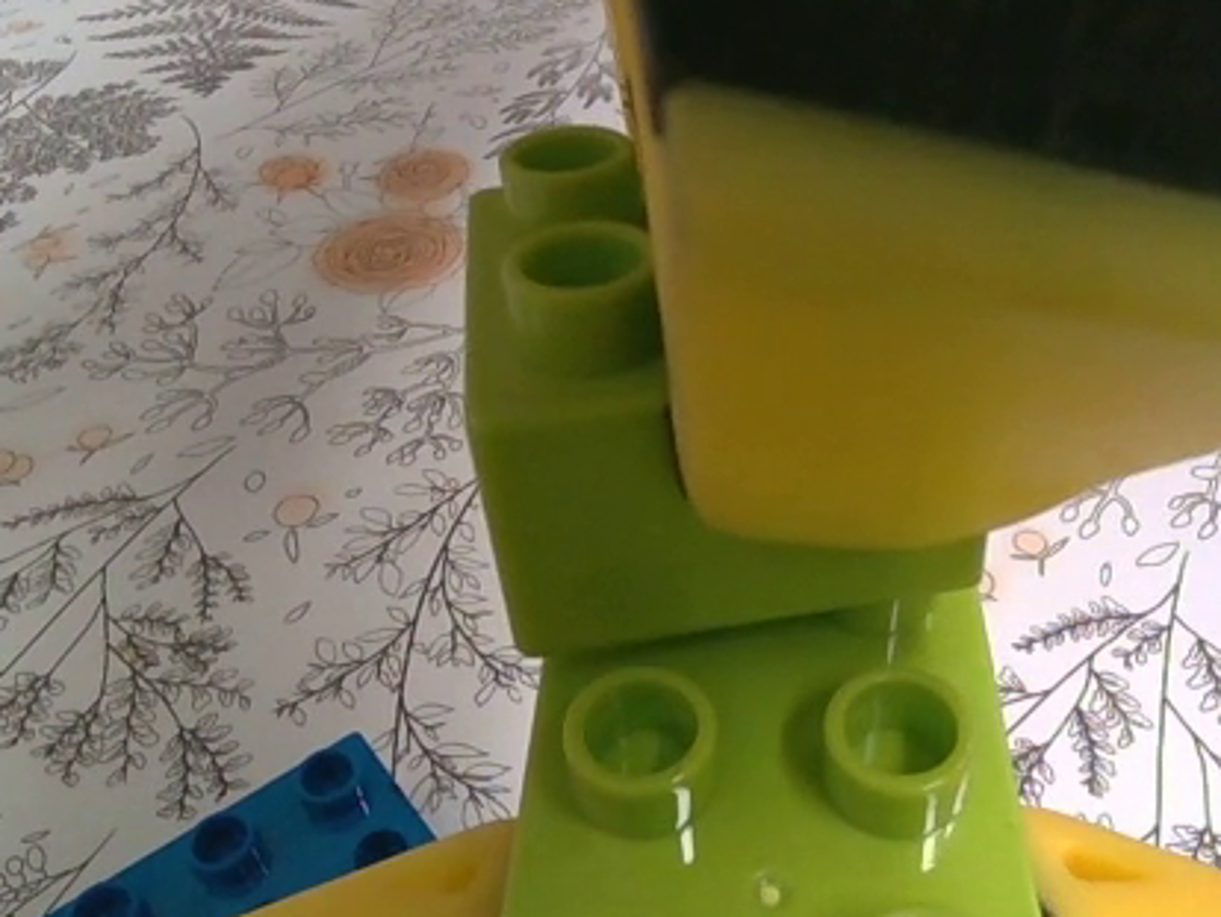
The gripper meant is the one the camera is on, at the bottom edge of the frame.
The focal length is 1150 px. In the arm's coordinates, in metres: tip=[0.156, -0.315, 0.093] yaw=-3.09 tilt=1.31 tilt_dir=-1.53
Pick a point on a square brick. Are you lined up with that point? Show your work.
Square brick: at (620, 440)
Spot straight below the gripper: (766, 876)
Offset right in the image ≈ -0.008 m
Offset up in the image ≈ 0.000 m
Image right, in the arm's axes = (cos(yaw), sin(yaw)) = (cos(-3.09), sin(-3.09)) = (-0.999, -0.052)
Image up, in the arm's axes = (-sin(yaw), cos(yaw)) = (0.052, -0.999)
Move = offset right × image right + offset up × image up = -0.008 × (-0.999, -0.052) + 0.000 × (0.052, -0.999) = (0.008, 0.000) m
Goal = tip + move = (0.156, -0.315) + (0.008, 0.000) = (0.164, -0.315) m
Distance to move = √(0.008² + 0.000²) = 0.008 m
Lined up (within 0.02 m)? 0.008 < 0.02, so yes
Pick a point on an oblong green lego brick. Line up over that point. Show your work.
Oblong green lego brick: at (750, 880)
Spot straight below the gripper: (766, 876)
Offset right in the image ≈ -0.001 m
Offset up in the image ≈ -0.014 m
Image right, in the arm's axes = (cos(yaw), sin(yaw)) = (cos(-3.09), sin(-3.09)) = (-0.999, -0.052)
Image up, in the arm's axes = (-sin(yaw), cos(yaw)) = (0.052, -0.999)
Move = offset right × image right + offset up × image up = -0.001 × (-0.999, -0.052) + (-0.014) × (0.052, -0.999) = (0.000, 0.014) m
Goal = tip + move = (0.156, -0.315) + (0.000, 0.014) = (0.156, -0.301) m
Distance to move = √(0.000² + 0.014²) = 0.014 m
Lined up to begin with (within 0.02 m)? 0.014 < 0.02, so yes
